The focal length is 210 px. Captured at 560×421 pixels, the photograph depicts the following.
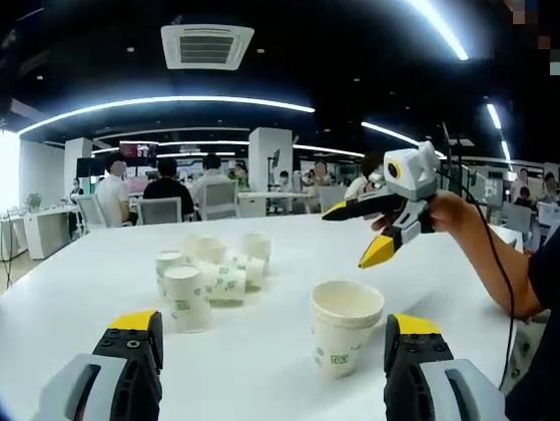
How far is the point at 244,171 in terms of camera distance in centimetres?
548.9

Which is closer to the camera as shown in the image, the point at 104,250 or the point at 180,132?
the point at 104,250

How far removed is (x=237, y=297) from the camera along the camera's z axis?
1.041 ft

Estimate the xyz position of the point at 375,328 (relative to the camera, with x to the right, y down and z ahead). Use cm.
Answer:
(13.6, 16.5, 24.6)

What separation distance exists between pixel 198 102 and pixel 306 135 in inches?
106.23

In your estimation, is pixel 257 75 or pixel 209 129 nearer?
pixel 257 75

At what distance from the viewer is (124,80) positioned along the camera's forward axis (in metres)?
2.146

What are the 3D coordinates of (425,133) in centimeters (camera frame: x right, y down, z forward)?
(375.7, -203.4, 431.0)

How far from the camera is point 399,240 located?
23.4 centimetres

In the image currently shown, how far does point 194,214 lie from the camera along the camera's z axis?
2.341 metres

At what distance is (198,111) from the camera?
4207 mm

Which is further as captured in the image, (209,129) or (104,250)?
(209,129)

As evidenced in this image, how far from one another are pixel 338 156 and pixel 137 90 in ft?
15.124

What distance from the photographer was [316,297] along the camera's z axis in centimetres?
19.2

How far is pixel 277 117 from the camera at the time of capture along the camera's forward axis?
4.802 metres

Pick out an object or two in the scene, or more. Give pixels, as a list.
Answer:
- white table (71, 300)

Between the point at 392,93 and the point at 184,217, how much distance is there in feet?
12.190

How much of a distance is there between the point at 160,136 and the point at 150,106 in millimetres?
1753
